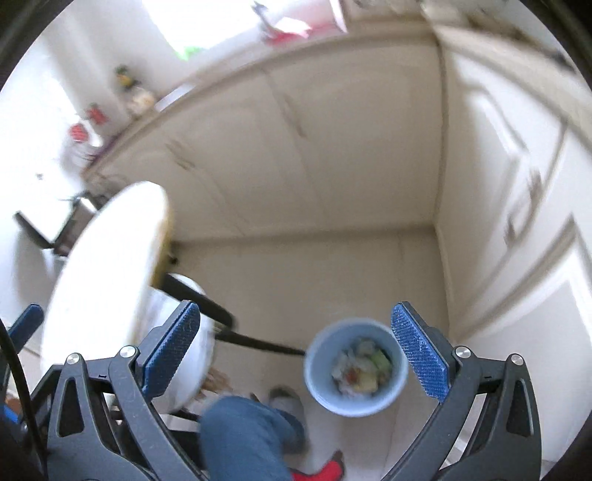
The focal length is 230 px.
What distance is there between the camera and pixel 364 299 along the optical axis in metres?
0.851

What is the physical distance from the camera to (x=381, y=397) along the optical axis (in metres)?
0.476

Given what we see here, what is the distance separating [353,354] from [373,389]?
5.48 inches

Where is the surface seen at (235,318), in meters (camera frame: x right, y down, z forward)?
(-0.264, 0.375, 1.004)

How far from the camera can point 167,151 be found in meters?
0.749

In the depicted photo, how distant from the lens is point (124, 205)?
40.7 cm

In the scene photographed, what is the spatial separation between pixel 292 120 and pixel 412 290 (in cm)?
74.8

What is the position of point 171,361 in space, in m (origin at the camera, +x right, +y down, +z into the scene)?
(-0.048, 0.049, 0.072)

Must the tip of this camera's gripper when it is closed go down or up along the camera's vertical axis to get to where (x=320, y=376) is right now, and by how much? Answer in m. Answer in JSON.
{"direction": "down", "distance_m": 0.356}

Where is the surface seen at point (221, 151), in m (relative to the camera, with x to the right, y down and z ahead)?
(-0.243, -0.301, 0.723)

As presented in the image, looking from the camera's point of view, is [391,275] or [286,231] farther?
[286,231]

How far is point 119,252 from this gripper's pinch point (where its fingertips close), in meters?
0.311

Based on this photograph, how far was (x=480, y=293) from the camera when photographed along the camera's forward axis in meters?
0.384

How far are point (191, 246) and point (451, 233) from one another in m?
1.426

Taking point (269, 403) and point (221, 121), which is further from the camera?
point (269, 403)

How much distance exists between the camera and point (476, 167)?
1.176 feet

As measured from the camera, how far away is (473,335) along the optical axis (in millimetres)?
401

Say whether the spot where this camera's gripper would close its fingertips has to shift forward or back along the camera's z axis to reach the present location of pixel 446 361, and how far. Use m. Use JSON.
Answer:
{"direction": "back", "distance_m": 0.072}

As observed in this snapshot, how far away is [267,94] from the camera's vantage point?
20.87 inches

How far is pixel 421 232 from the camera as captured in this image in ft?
2.915

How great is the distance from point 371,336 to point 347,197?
48.8 centimetres

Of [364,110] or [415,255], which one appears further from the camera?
[415,255]

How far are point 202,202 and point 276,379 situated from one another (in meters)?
0.830

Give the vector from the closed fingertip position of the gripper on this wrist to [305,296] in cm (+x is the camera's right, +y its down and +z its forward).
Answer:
(5.5, 21.1, 82.1)

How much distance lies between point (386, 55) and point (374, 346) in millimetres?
824

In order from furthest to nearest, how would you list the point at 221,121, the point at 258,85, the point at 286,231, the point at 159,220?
the point at 286,231, the point at 221,121, the point at 258,85, the point at 159,220

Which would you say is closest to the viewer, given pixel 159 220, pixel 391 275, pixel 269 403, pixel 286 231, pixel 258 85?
pixel 159 220
